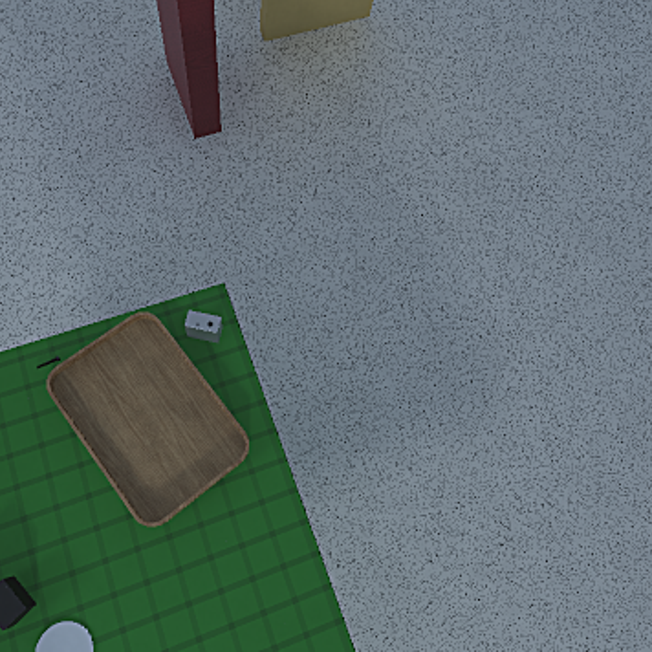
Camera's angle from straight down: 20°
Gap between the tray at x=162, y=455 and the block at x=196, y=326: 2.6 cm
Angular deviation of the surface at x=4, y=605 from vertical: 90°
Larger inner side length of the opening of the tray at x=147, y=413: 33.0 cm
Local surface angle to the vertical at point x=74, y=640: 90°
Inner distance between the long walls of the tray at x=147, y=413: 22.4 cm
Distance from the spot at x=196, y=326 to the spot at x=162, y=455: 23.8 cm
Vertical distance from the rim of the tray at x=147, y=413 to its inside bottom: 2.3 cm
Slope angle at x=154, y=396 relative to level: 0°
